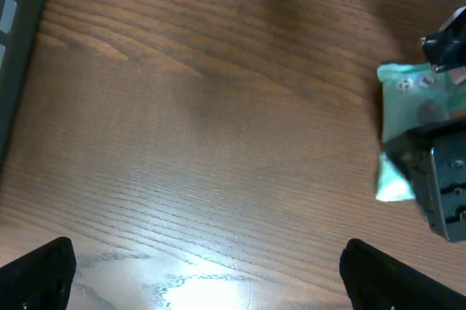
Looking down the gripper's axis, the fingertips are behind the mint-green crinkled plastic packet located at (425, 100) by 17 cm.
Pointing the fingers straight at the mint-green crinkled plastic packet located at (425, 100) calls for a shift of 19 cm right and 1 cm up.
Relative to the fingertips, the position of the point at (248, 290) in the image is lower.
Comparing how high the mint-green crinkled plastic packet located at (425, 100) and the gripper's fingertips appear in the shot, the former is higher.
